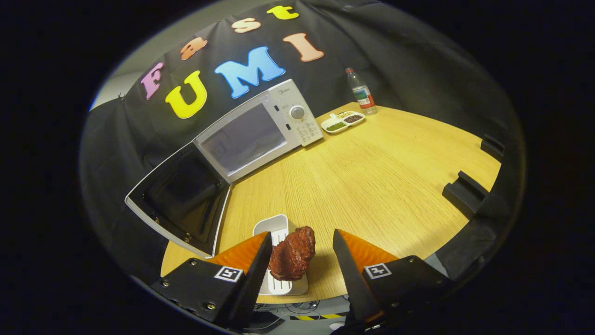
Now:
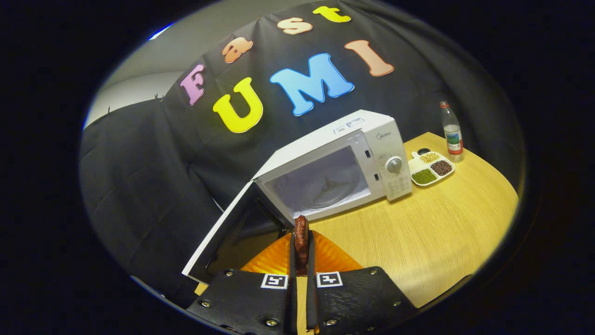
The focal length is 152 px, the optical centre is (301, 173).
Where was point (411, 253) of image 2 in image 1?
[324, 178]
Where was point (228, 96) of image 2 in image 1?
[179, 87]
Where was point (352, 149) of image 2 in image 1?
[264, 106]
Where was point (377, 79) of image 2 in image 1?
[306, 64]
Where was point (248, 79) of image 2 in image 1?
[197, 72]
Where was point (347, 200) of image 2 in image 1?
[270, 151]
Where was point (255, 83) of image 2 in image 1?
[202, 75]
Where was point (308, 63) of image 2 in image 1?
[248, 55]
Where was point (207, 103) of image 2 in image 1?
[161, 95]
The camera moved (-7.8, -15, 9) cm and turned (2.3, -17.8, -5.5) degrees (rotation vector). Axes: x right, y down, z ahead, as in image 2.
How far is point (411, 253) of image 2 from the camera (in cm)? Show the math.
In image 1: (324, 178)
Lens distortion: too large to triangulate
Depth by eye ~ 20.4 cm
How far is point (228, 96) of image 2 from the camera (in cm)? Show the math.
In image 1: (179, 87)
Lens distortion: too large to triangulate
Depth by eye ~ 70.8 cm
